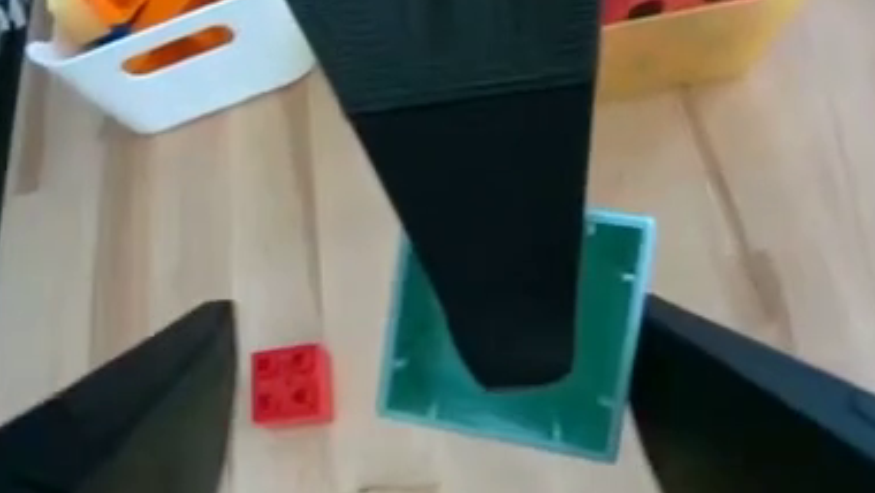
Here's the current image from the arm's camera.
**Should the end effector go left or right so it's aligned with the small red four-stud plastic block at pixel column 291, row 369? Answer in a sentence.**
Measured against the claw, the small red four-stud plastic block at pixel column 291, row 369 lies left.

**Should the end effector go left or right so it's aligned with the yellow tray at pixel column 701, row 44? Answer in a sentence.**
Measured against the claw, the yellow tray at pixel column 701, row 44 lies right.

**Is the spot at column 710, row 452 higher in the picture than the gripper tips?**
No.

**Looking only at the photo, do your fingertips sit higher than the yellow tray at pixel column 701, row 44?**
No.

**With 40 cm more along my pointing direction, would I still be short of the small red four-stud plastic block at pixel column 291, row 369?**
no

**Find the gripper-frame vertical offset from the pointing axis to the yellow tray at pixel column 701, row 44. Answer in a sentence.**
The up/down offset of the yellow tray at pixel column 701, row 44 from the tool axis, in the tool frame, is 1.0 cm up.

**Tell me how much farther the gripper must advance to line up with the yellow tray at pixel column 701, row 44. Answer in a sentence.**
The forward distance from the fingertips along the approach axis to the yellow tray at pixel column 701, row 44 is 23.5 cm.

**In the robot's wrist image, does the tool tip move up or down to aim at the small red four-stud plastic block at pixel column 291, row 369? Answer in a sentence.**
In the wrist camera frame, the gripper points at the small red four-stud plastic block at pixel column 291, row 369 by going down.

